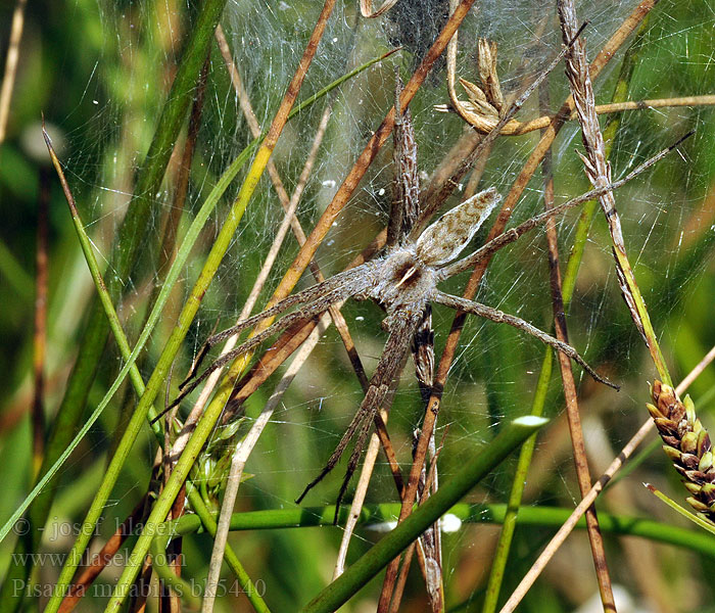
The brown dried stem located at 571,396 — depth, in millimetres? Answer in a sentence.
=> From the viewpoint of this photo, the brown dried stem located at 571,396 is 62 mm away.
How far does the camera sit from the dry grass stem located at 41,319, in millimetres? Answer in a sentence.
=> From the lens, the dry grass stem located at 41,319 is about 75 mm away.
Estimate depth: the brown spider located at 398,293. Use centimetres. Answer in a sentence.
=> Relative to the camera, the brown spider located at 398,293 sits at a depth of 6.5 cm.
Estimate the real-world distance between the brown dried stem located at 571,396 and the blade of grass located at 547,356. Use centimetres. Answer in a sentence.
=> Going straight from the brown dried stem located at 571,396 to the blade of grass located at 547,356 covers 0.5 cm.
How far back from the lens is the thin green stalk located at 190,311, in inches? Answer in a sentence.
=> The estimated depth of the thin green stalk located at 190,311 from the camera is 2.2 in.
